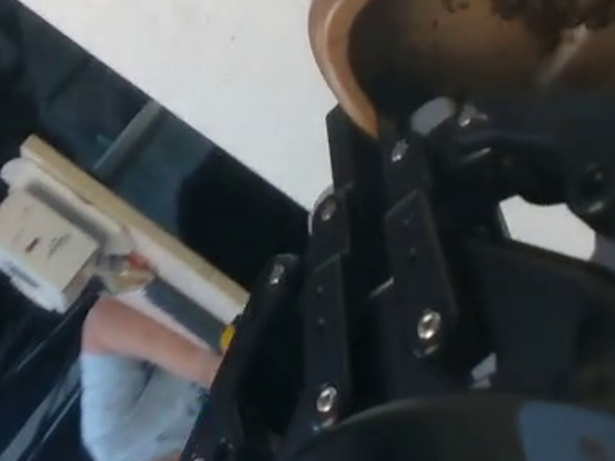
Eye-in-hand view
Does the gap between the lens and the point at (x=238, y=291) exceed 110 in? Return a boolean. false
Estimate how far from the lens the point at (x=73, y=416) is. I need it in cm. 436.5
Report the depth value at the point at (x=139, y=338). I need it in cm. 179.7
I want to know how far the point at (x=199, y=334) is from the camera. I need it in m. 1.643
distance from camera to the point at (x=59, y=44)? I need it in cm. 242.3
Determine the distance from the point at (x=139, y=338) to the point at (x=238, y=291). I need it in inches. 17.2
